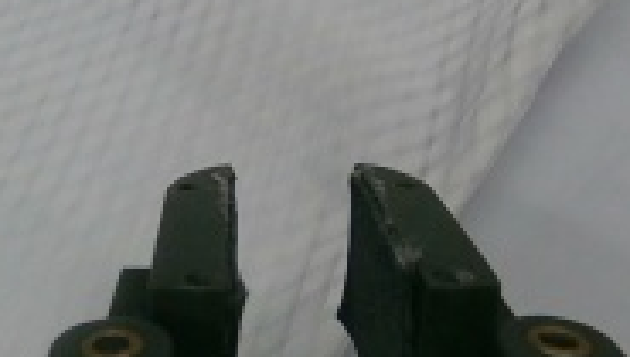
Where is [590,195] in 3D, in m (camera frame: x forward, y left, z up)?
(0.160, -0.057, -0.004)

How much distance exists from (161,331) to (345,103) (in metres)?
0.108

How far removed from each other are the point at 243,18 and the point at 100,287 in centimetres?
7.6

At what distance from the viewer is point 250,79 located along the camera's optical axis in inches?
6.87

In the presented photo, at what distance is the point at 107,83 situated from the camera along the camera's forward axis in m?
0.174

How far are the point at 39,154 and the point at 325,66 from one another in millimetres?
69

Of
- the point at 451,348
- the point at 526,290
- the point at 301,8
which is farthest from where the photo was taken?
the point at 301,8

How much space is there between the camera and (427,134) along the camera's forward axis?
16.6 centimetres

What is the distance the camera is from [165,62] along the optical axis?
177 mm

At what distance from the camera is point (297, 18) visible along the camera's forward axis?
0.183 metres

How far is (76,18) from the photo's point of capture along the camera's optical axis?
7.24 inches

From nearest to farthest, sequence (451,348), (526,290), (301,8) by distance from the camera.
(451,348)
(526,290)
(301,8)

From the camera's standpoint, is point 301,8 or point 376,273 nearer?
point 376,273

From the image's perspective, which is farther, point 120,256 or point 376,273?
point 120,256

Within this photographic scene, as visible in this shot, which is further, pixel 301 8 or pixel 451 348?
pixel 301 8

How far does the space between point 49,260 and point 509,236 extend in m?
0.096

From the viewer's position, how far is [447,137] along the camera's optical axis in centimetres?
16.6

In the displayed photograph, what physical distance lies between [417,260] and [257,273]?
0.075 m

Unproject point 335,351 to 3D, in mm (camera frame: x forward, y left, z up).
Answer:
(143, -4, -34)

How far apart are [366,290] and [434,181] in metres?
0.074

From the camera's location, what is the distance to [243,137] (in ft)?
0.547

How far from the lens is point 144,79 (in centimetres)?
17.5

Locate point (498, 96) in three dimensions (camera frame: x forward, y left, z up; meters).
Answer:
(0.168, -0.040, 0.018)
